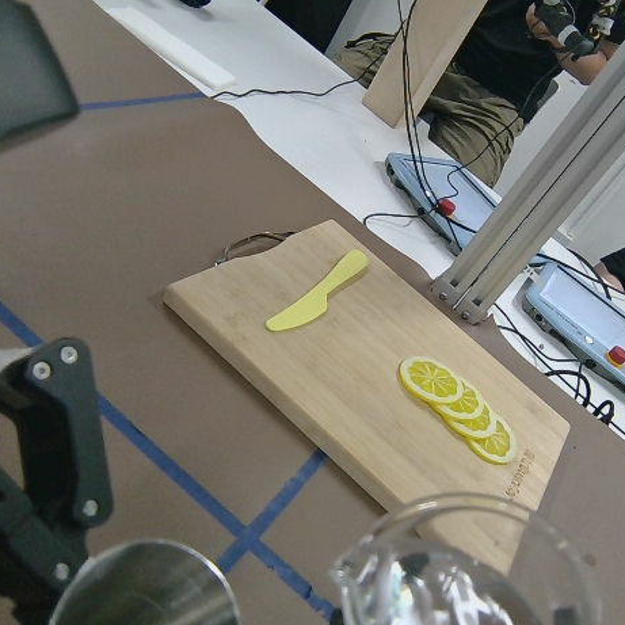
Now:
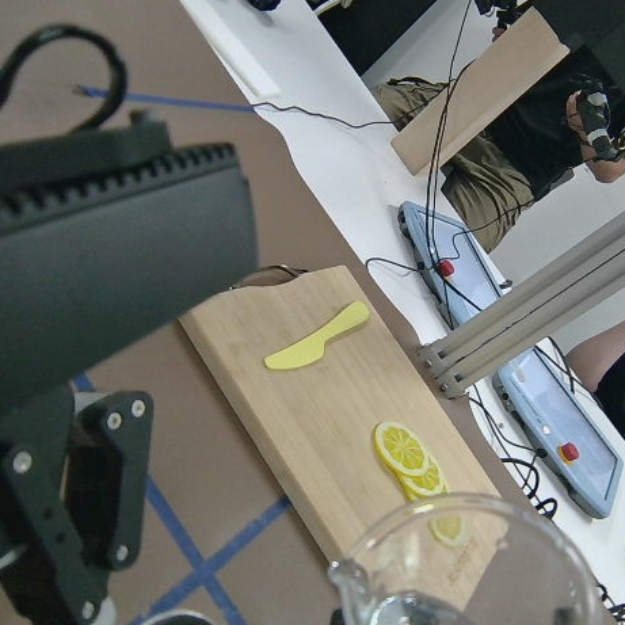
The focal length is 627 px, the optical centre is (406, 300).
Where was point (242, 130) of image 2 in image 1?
[198, 116]
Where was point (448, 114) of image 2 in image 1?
[409, 55]
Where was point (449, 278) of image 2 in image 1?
[452, 216]
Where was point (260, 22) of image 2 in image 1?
[199, 18]
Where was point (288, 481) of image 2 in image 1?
[318, 435]
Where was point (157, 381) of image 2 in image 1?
[159, 367]
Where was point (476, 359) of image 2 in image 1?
[489, 278]
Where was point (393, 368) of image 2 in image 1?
[406, 306]
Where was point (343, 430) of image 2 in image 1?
[365, 375]
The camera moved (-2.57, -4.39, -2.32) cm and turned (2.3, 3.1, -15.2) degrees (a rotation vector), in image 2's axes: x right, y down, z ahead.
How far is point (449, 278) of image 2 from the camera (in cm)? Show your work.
In image 1: (452, 216)
Lens distortion: small
Corrected for the turn = (452, 216) rotated by (-2.3, -3.1, 15.2) degrees = (435, 252)
Parallax in y = 252 − 278 = -26 px
Pixels from centre = 252 − 300 = -48 px
Depth = (focal length × move down − pixels from centre × move ahead) ÷ parallax = (627 × (-4.39) − (-48) × (-2.32)) ÷ (-26) = (-2752.53 − 111.36) ÷ (-26) = -2863.89 ÷ (-26) = 110.1 cm
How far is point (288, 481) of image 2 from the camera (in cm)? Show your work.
In image 1: (318, 435)
Lens distortion: small
Corrected for the turn = (318, 435) rotated by (-2.3, -3.1, 15.2) degrees = (246, 430)
Parallax in y = 430 − 481 = -51 px
Pixels from centre = 430 − 300 = 130 px
Depth = (focal length × move down − pixels from centre × move ahead) ÷ parallax = (627 × (-4.39) − 130 × (-2.32)) ÷ (-51) = (-2752.53 − (-301.6)) ÷ (-51) = -2450.93 ÷ (-51) = 48.1 cm
